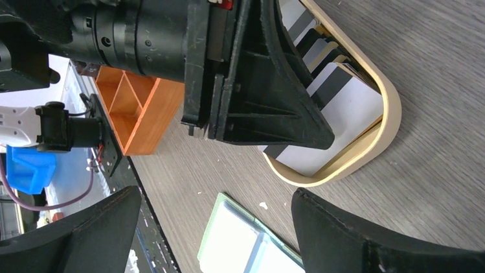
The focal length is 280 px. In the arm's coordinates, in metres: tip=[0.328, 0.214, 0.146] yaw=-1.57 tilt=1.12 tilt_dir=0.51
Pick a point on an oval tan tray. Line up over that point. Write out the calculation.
Oval tan tray: pixel (376, 139)
Spot straight below the gripper: (325, 182)
Gap right in the image ≈ 0.054 m
Gap up in the image ≈ 0.031 m
Image right, in the arm's axes = (cos(yaw), sin(yaw)) = (cos(-1.57), sin(-1.57)) = (0.001, -1.000)
Image up, in the arm's axes = (-sin(yaw), cos(yaw)) = (1.000, 0.001)
Move = gap right · image right + gap up · image up = 0.054 · (0.001, -1.000) + 0.031 · (1.000, 0.001) = (0.031, -0.054) m
Goal = tip + move = (0.328, 0.214) + (0.031, -0.054) = (0.359, 0.160) m
Distance to move = √(0.031² + (-0.054)²) = 0.062 m
Lined up before the move (within 0.02 m)? 0.062 ≥ 0.02, so no
